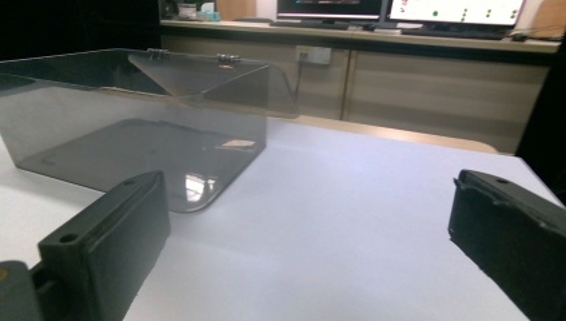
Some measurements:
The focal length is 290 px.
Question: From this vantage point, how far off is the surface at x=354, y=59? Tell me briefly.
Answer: Roughly 1404 mm.

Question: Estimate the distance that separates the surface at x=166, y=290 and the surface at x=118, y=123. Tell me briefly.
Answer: Looks like 128 mm.

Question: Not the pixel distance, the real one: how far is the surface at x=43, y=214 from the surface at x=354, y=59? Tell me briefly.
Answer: 1399 mm or so.

